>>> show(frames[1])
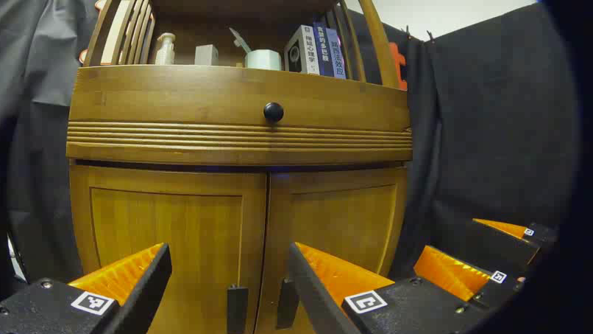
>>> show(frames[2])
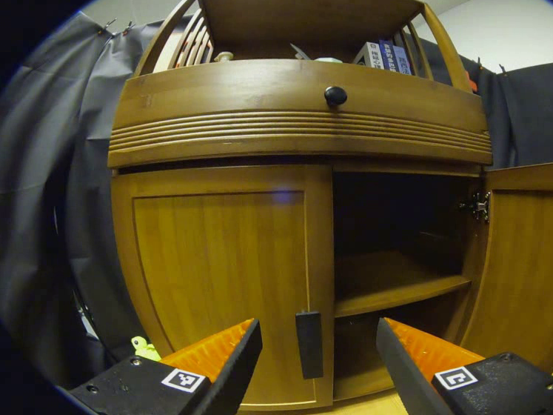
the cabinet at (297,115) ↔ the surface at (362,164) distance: 9.6 centimeters
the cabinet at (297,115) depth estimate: 23.7 centimeters
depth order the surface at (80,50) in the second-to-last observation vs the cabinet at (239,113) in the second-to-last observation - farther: the surface at (80,50) in the second-to-last observation
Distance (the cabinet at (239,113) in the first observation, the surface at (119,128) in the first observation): 15.2 centimeters
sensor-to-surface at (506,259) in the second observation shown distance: 20.5 centimeters
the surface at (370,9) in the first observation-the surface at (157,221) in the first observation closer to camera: the surface at (157,221) in the first observation
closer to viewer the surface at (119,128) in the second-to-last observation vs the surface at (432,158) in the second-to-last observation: the surface at (119,128) in the second-to-last observation
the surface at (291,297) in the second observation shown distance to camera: 26.8 centimeters
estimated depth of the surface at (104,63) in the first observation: 46.8 centimeters
